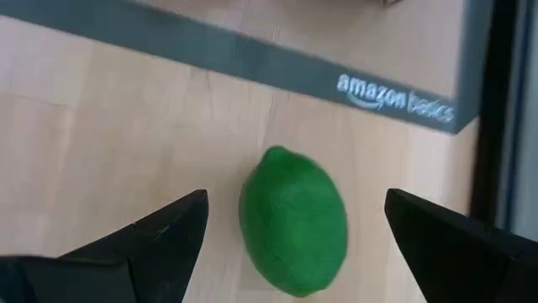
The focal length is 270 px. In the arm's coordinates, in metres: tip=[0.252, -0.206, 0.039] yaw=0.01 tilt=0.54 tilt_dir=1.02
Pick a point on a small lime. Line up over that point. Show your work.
Small lime: at (293, 220)
Spot straight below the gripper: (295, 199)
Gap right in the image ≈ -0.001 m
Gap up in the image ≈ -0.009 m
Image right, in the arm's axes = (cos(yaw), sin(yaw)) = (cos(0.01), sin(0.01)) = (1.000, 0.010)
Image up, in the arm's axes = (-sin(yaw), cos(yaw)) = (-0.010, 1.000)
Move = gap right · image right + gap up · image up = -0.001 · (1.000, 0.010) + (-0.009) · (-0.010, 1.000) = (-0.001, -0.009) m
New position = tip + move = (0.252, -0.206) + (-0.001, -0.009) = (0.251, -0.215) m
Length of the move = √((-0.001)² + (-0.009)²) = 0.009 m
Lined up before the move (within 0.02 m)? 0.009 < 0.02, so yes
